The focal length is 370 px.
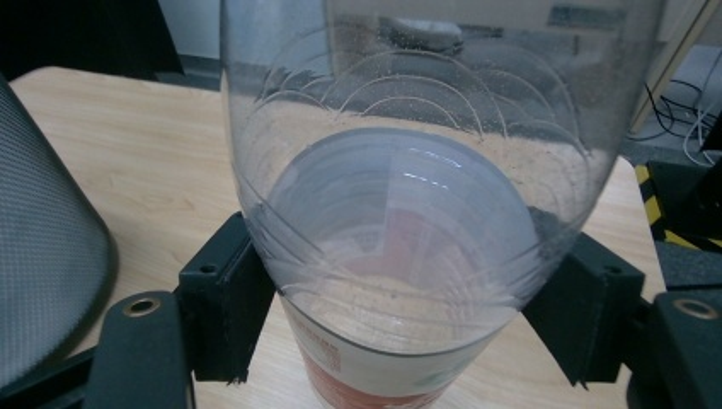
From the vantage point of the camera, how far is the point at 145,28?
1.438 metres

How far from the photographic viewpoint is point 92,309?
0.265 m

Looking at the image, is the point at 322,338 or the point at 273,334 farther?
the point at 273,334

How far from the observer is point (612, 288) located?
0.067m

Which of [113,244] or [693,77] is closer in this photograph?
[113,244]

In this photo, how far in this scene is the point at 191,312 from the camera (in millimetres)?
70

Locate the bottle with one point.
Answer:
(409, 196)

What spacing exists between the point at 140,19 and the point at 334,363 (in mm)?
1743

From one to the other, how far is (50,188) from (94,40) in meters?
1.471

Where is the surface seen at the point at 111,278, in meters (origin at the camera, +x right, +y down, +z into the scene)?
(-0.194, 0.057, 0.287)

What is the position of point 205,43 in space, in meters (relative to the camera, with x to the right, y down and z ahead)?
(-0.722, -0.759, 1.721)

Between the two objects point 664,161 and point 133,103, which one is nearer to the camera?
point 133,103

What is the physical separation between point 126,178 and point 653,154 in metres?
1.512

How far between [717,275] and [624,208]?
948 mm

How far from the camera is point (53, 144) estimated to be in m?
0.424

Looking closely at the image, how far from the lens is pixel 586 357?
0.238 feet

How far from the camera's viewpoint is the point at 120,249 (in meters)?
0.313

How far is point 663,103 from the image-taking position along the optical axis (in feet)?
4.642
